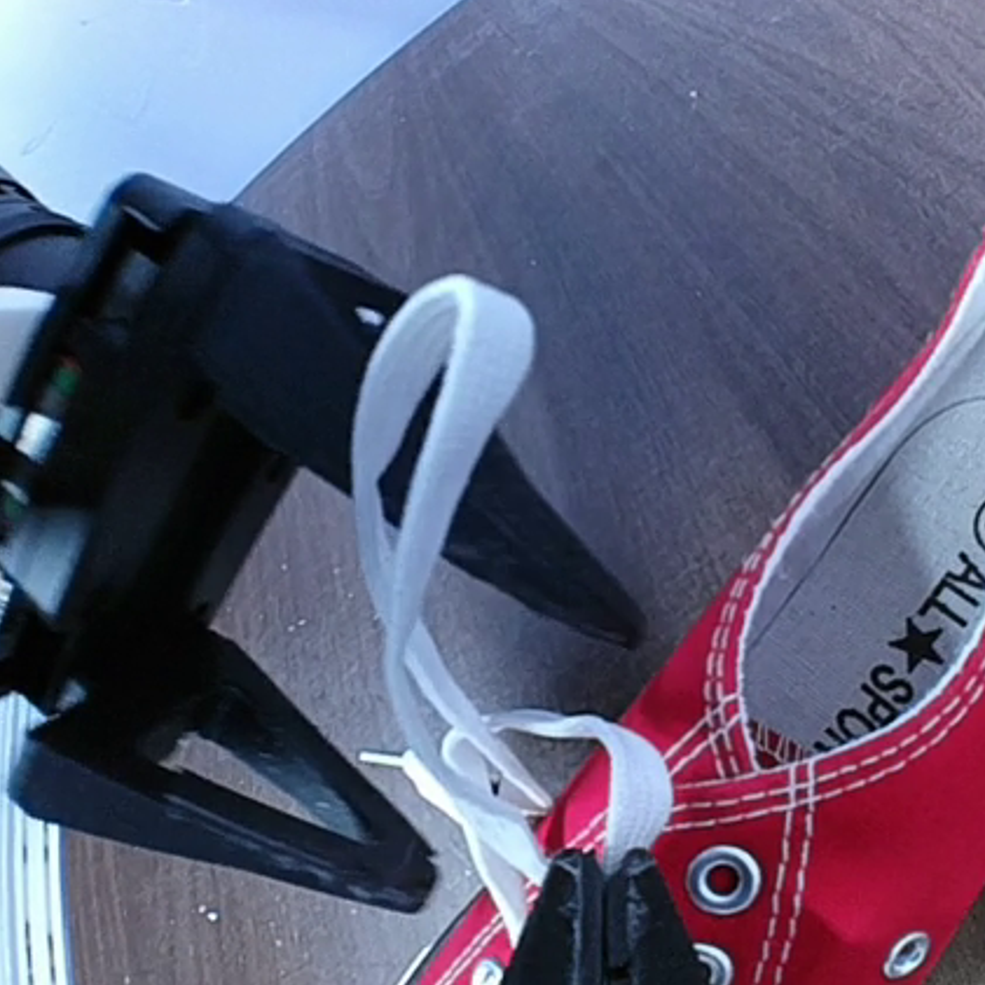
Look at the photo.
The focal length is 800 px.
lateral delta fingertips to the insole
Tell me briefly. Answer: 4.6 cm to the right.
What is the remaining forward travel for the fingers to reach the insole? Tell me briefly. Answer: Looks like 4.5 cm.
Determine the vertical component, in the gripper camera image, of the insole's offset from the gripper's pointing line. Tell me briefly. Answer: I'd say 1.3 cm up.
